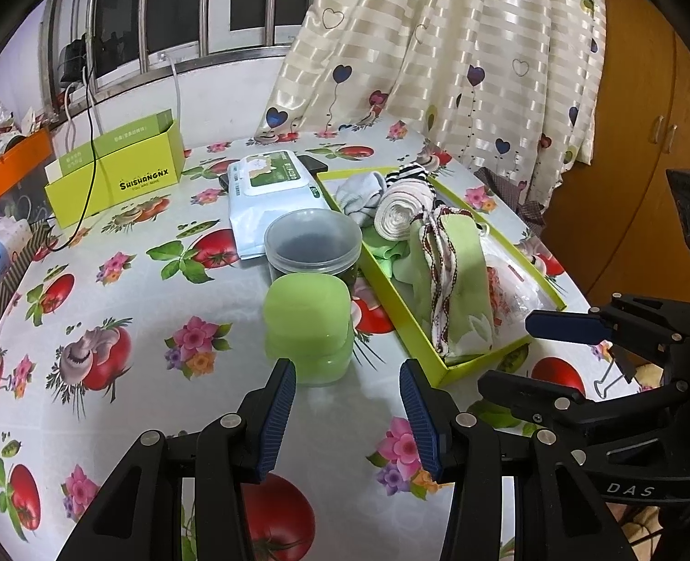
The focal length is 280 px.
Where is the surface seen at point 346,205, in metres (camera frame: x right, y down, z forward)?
(0.002, -0.080, 0.292)

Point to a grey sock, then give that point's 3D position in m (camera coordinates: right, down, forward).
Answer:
(360,193), at (0.016, -0.089, 0.280)

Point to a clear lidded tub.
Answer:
(313, 244)

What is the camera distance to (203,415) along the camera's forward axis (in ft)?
0.503

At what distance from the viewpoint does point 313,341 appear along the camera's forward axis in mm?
138

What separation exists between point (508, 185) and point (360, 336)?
661mm

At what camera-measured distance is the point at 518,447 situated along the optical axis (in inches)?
2.37

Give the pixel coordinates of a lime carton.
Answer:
(112, 175)

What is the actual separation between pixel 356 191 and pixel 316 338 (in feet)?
0.629

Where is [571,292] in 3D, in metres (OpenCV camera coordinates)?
(0.265, 0.010, 0.252)

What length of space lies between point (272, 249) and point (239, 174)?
0.430 ft

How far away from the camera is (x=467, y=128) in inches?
26.73

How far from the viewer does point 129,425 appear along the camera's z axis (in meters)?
0.136

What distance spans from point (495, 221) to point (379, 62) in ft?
1.376

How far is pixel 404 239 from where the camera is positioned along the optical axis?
0.239 meters

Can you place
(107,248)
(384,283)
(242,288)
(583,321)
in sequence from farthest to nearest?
(107,248), (242,288), (384,283), (583,321)

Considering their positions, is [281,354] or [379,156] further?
[379,156]

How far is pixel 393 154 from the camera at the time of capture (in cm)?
49.1

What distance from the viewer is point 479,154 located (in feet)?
2.381

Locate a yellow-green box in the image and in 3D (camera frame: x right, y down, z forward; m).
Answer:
[419,349], at (0.050, 0.046, 0.179)

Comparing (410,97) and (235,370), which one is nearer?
(235,370)

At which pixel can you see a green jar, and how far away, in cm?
(307, 327), 14.0 cm

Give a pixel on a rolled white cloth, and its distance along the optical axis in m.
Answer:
[400, 211], 0.227 m
